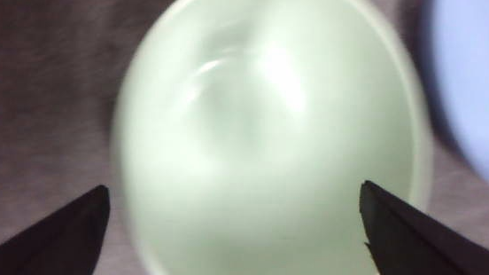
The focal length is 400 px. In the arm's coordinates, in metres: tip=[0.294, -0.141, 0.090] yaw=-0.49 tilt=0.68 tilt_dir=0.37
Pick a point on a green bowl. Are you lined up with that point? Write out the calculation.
Green bowl: pixel (271, 95)
Spot straight below the gripper: (170, 181)
Gap right in the image ≈ 0.053 m
Gap up in the image ≈ 0.042 m
Image right, in the arm's axes = (cos(yaw), sin(yaw)) = (cos(-0.49), sin(-0.49)) = (0.882, -0.471)
Image up, in the arm's axes = (-sin(yaw), cos(yaw)) = (0.471, 0.882)
Move = gap right × image right + gap up × image up = 0.053 × (0.882, -0.471) + 0.042 × (0.471, 0.882) = (0.067, 0.012) m
Target = tip + move = (0.294, -0.141) + (0.067, 0.012) = (0.361, -0.129) m
Length of the move = √(0.067² + 0.012²) = 0.068 m
Lined up (within 0.02 m)? 0.068 ≥ 0.02, so no
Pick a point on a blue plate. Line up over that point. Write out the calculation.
Blue plate: pixel (469, 9)
Spot straight below the gripper: (170, 181)
Gap right in the image ≈ 0.213 m
Gap up in the image ≈ 0.111 m
Image right, in the arm's axes = (cos(yaw), sin(yaw)) = (cos(-0.49), sin(-0.49)) = (0.882, -0.471)
Image up, in the arm's axes = (-sin(yaw), cos(yaw)) = (0.471, 0.882)
Move = gap right × image right + gap up × image up = 0.213 × (0.882, -0.471) + 0.111 × (0.471, 0.882) = (0.240, -0.002) m
Target = tip + move = (0.294, -0.141) + (0.240, -0.002) = (0.534, -0.143) m
Length of the move = √(0.240² + (-0.002)²) = 0.240 m
Lined up already (within 0.02 m)? 0.240 ≥ 0.02, so no
